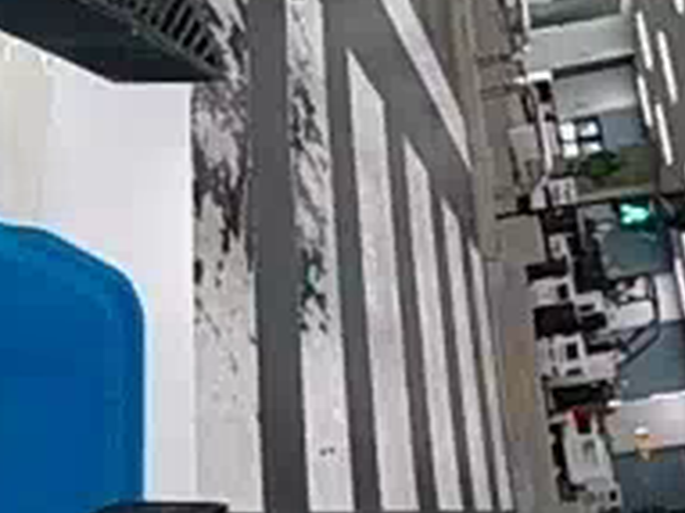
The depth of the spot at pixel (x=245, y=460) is 227 centimeters.
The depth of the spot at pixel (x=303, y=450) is 264 centimeters.
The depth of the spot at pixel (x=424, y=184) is 525 centimeters.
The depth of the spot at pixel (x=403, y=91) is 514 centimeters.
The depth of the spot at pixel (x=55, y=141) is 52 centimeters.
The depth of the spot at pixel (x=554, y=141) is 759 centimeters.
